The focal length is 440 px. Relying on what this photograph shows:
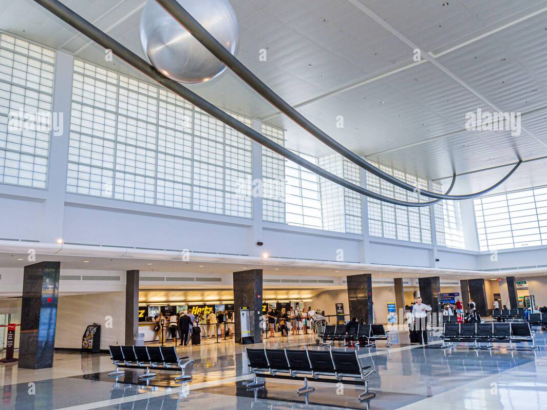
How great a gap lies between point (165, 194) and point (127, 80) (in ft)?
17.9

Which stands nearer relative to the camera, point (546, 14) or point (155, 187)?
point (546, 14)

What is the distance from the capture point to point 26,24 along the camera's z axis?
16230 mm

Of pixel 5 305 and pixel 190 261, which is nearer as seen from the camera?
pixel 190 261

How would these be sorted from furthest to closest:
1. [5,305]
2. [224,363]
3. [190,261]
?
[5,305], [190,261], [224,363]

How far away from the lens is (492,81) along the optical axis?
21.7 metres

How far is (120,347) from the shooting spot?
12794mm

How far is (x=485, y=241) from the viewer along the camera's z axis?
48230 mm

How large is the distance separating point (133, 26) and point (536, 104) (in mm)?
20913

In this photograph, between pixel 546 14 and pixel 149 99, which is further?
pixel 149 99

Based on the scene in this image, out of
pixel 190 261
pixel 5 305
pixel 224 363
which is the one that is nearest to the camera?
pixel 224 363

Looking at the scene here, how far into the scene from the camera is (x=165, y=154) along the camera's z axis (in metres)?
21.0

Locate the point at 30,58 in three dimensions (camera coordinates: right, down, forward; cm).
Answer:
(-952, -575, 1717)

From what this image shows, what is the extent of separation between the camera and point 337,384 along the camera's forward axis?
10524 millimetres

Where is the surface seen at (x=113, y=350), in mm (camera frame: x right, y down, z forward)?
(-4757, 4328, 12910)

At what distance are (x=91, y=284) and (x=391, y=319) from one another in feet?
101

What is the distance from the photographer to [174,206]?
20945mm

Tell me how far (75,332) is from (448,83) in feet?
76.2

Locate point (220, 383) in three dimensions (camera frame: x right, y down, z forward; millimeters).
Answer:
(-1334, 4483, 10994)

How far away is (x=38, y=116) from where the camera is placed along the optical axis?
1705 centimetres

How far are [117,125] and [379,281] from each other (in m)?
28.6

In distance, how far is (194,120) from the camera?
2263 cm

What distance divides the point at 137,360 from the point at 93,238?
23.1ft
